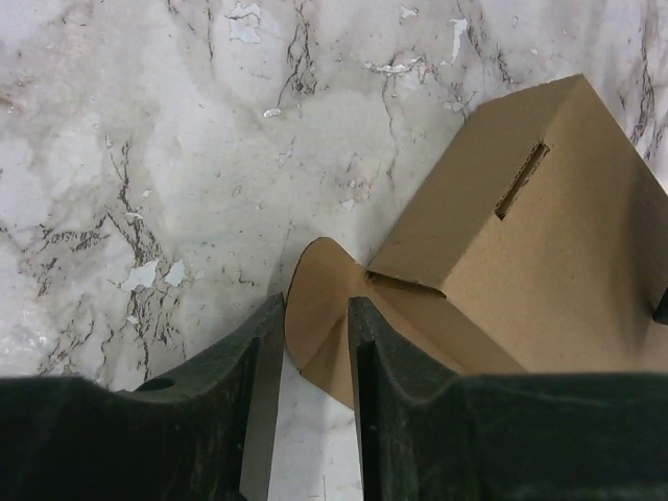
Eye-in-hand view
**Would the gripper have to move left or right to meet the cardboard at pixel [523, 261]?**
Right

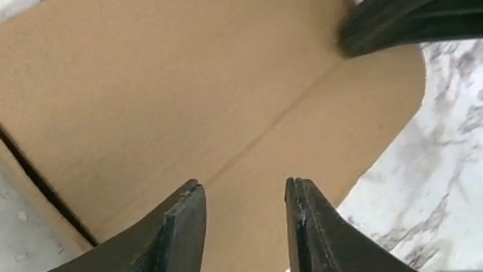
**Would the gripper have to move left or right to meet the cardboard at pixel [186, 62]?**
Left

